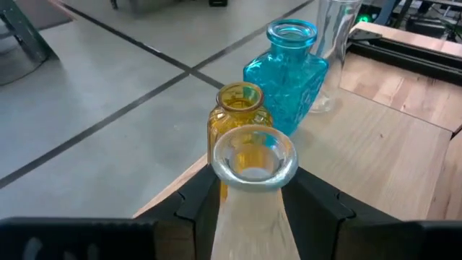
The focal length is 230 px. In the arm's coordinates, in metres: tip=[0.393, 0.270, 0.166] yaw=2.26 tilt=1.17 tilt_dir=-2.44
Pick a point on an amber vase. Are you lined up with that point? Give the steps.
Amber vase: pixel (240, 110)
Where the gripper would land if lowered straight down: (254, 172)
Offset right in the picture ≈ -0.006 m
Offset up in the picture ≈ 0.066 m
Picture right, in the arm's axes = (cos(yaw), sin(yaw)) = (cos(2.26), sin(2.26)) = (-0.636, 0.772)
Picture up, in the arm's axes = (-sin(yaw), cos(yaw)) = (-0.772, -0.636)
Move = offset right × picture right + offset up × picture up = -0.006 × (-0.636, 0.772) + 0.066 × (-0.772, -0.636) = (-0.047, -0.047) m
Goal = tip + move = (0.393, 0.270) + (-0.047, -0.047) = (0.346, 0.223) m
Distance to move = √((-0.047)² + (-0.047)²) = 0.066 m
Lined up (within 0.02 m)? 0.066 ≥ 0.02, so no
